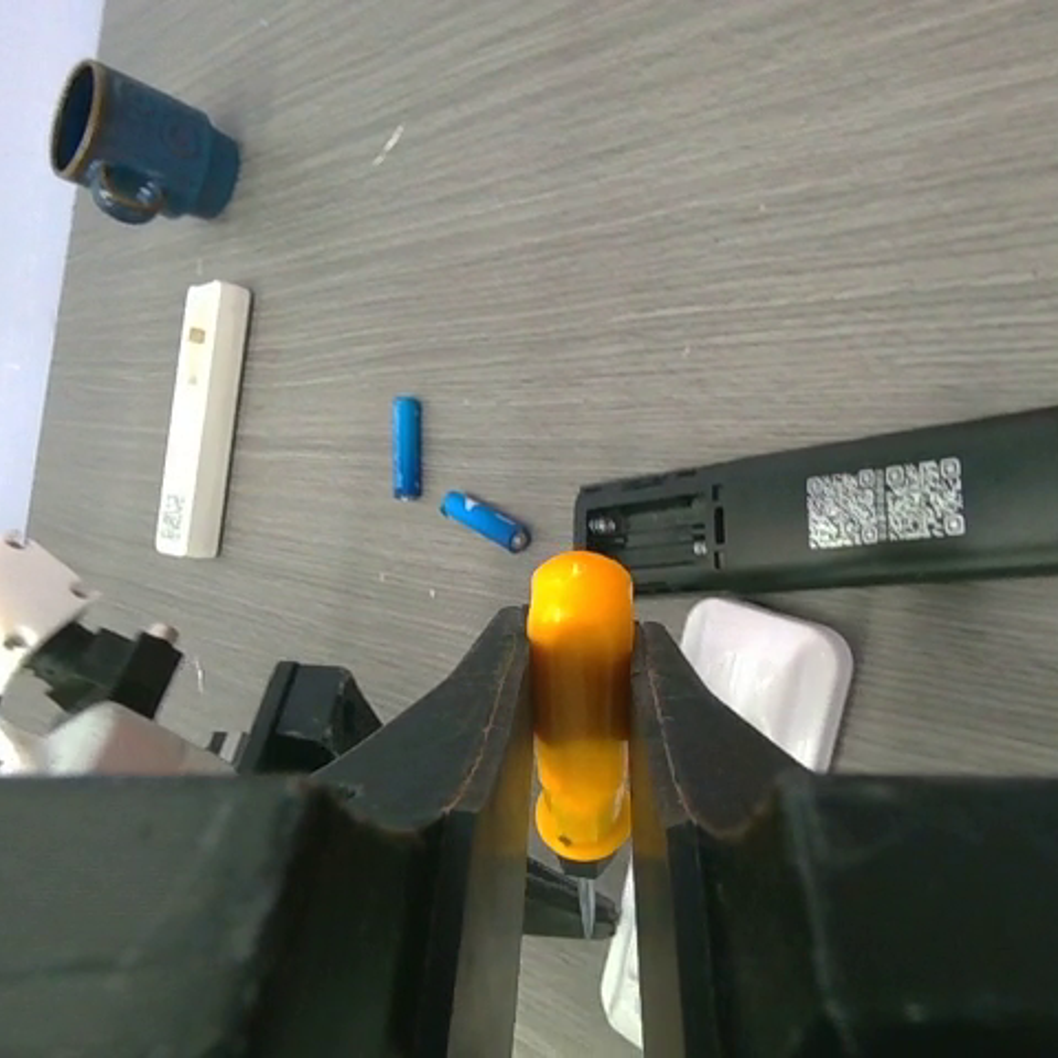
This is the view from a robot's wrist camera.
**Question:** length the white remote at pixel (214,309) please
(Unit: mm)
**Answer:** 146

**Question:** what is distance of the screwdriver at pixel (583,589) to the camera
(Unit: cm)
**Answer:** 12.3

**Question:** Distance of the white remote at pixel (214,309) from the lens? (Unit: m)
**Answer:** 0.455

